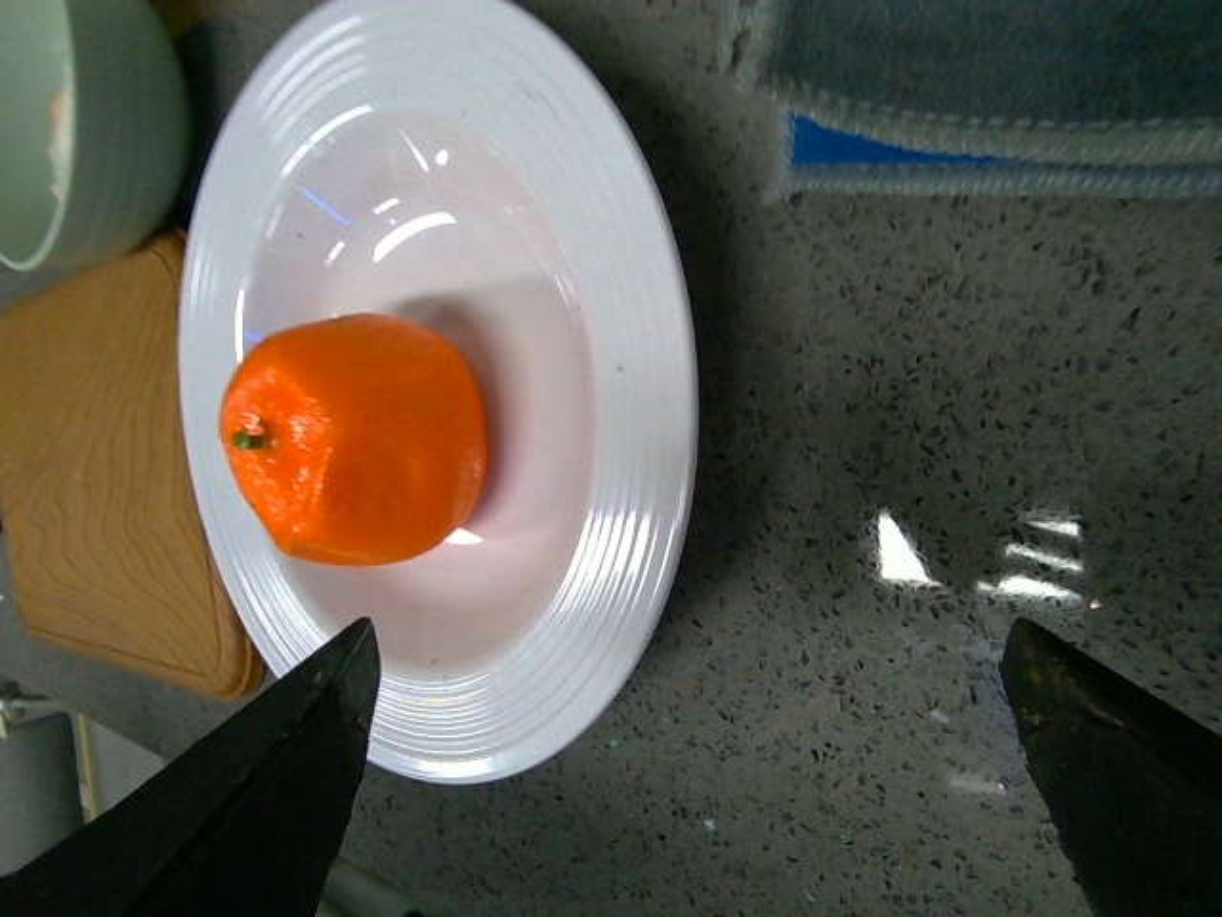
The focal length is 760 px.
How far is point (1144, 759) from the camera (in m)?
0.08
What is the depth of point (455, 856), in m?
0.27
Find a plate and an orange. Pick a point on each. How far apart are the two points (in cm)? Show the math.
Plate: at (422, 161), depth: about 21.8 cm
Orange: at (354, 428), depth: about 18.9 cm
Offset in the image plane: about 7.9 cm
Depth offset = 21.8 - 18.9 = 2.9 cm
Total distance = sqrt(offset in the image plane^2 + depth offset^2) = sqrt(7.9^2 + 2.9^2) = 8.4 cm
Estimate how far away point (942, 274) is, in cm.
15.4
